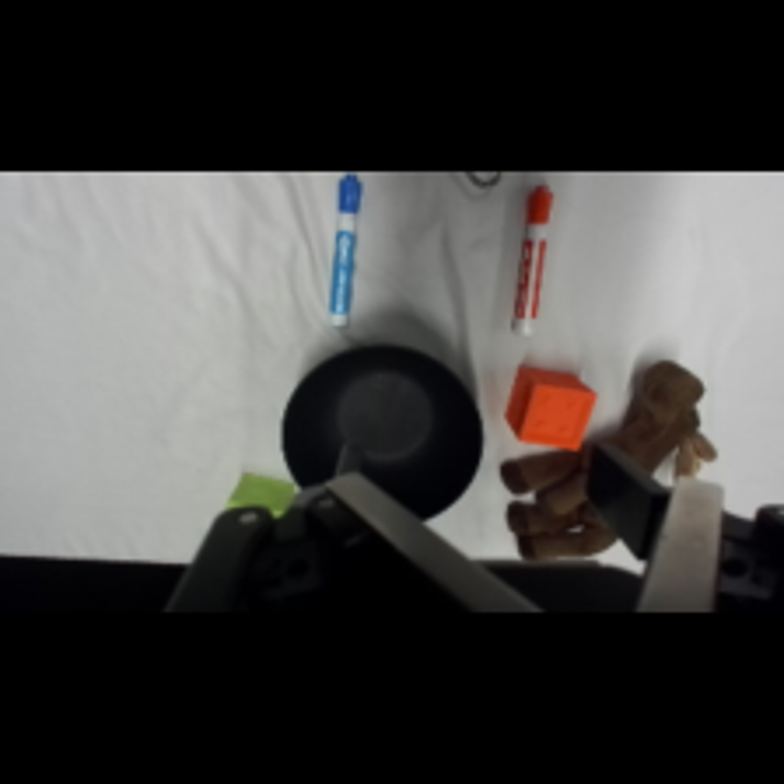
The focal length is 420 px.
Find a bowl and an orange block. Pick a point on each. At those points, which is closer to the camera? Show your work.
Bowl: pixel (383, 425), depth ≈ 42.1 cm
Orange block: pixel (551, 407), depth ≈ 36.9 cm
Compare the depths: 36.9 < 42.1
Closer: orange block
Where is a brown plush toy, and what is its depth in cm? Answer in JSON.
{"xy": [565, 495], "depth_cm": 42.0}
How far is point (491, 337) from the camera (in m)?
0.40
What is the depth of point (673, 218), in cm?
36.2
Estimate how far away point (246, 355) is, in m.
0.40
